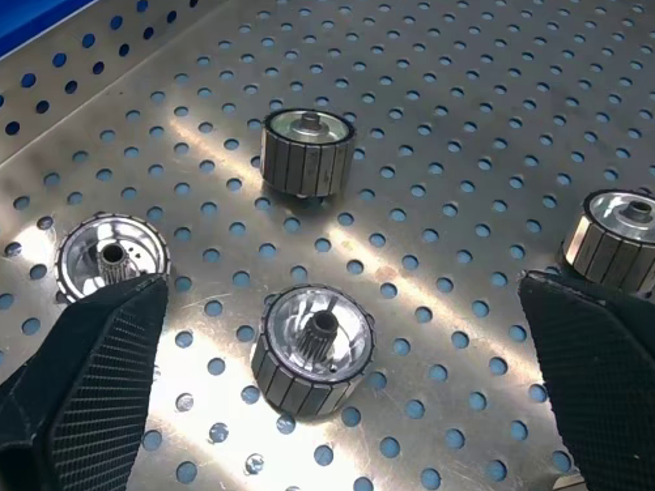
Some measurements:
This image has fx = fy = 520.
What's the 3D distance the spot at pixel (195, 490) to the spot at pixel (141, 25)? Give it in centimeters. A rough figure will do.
about 21 centimeters

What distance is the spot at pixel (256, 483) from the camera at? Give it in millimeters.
about 178 millimeters

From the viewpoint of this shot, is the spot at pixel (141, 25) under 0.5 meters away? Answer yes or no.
yes

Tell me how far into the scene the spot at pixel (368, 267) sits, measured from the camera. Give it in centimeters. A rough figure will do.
about 22 centimeters

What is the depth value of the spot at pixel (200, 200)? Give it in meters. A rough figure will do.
about 0.23 meters

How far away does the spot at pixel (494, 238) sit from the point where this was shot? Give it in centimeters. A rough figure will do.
about 24 centimeters

